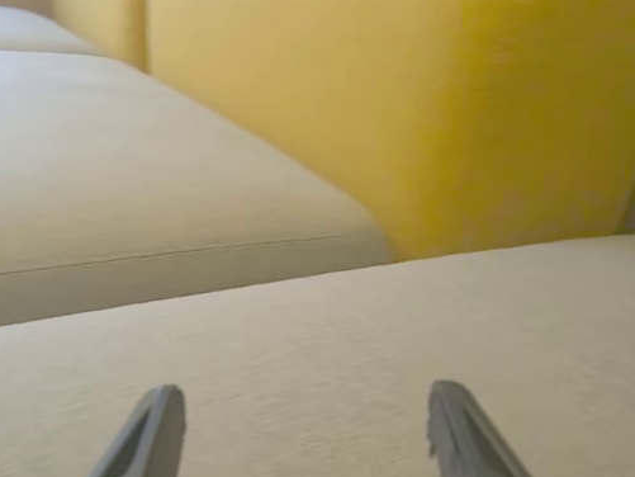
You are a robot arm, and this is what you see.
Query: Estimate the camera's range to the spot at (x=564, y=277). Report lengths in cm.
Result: Around 48.5 centimeters.
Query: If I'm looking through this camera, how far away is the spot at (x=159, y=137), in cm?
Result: It's about 82.7 centimeters away.
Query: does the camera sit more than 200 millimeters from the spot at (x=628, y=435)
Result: yes
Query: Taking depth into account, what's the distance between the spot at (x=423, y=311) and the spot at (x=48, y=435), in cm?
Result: I get 23.6 centimeters.
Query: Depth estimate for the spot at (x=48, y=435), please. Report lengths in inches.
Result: 9.8 inches, roughly.
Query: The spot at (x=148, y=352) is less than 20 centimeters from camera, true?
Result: no
